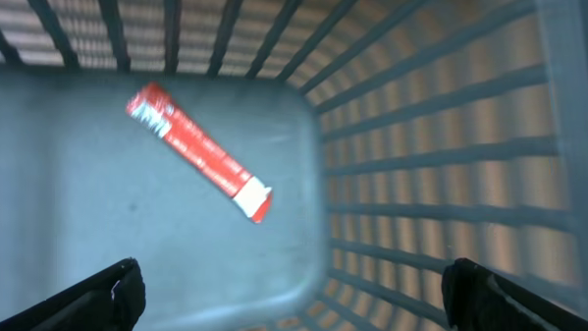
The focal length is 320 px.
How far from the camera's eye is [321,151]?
1.066ft

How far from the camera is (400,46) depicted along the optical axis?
215mm

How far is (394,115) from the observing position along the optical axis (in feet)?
0.77

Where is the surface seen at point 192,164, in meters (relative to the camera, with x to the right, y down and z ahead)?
(-0.093, -0.001, 0.293)

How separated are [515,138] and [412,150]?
0.225 feet

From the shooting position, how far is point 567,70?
0.14 metres

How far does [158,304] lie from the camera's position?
27.0 centimetres

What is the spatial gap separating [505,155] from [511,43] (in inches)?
2.26

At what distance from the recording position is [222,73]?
290 mm

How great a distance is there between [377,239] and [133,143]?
8.78 inches

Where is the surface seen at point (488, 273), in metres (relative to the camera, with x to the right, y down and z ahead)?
(0.050, 0.028, 0.081)

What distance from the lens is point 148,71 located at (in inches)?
10.61

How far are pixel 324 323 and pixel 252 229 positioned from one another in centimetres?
10.6

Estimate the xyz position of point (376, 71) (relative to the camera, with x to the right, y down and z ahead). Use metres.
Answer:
(0.063, -0.072, 0.241)

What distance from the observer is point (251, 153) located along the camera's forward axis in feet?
1.03

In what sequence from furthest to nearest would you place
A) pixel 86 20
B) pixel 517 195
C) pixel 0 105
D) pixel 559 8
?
pixel 0 105, pixel 86 20, pixel 517 195, pixel 559 8

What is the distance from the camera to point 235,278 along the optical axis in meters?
0.30

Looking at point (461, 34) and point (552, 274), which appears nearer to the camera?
point (552, 274)

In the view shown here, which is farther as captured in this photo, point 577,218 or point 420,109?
point 420,109

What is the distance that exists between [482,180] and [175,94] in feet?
0.83

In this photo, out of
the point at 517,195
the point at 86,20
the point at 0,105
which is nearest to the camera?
the point at 517,195

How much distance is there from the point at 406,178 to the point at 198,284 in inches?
7.88
